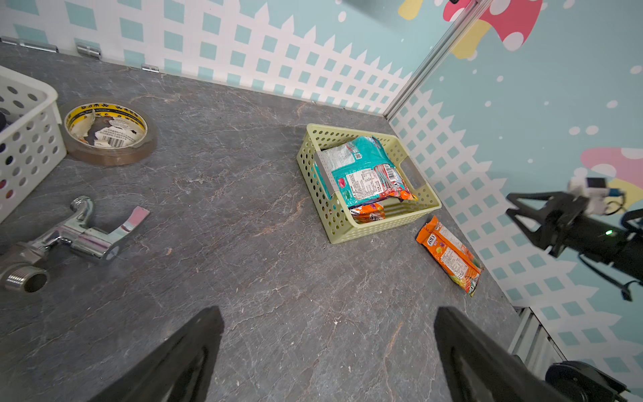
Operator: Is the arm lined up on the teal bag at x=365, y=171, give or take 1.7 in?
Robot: no
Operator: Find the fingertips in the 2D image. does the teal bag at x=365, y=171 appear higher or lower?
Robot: higher
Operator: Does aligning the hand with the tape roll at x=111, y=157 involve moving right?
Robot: no
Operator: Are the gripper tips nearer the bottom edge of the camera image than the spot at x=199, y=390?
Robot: no
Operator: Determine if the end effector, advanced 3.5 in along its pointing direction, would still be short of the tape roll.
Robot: yes
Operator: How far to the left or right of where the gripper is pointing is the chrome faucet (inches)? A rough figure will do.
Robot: left: 10 in
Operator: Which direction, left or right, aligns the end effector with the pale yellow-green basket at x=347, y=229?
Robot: right
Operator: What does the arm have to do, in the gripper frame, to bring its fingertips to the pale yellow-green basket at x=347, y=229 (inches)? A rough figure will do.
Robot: right: 1 in, down: 5 in, forward: 9 in
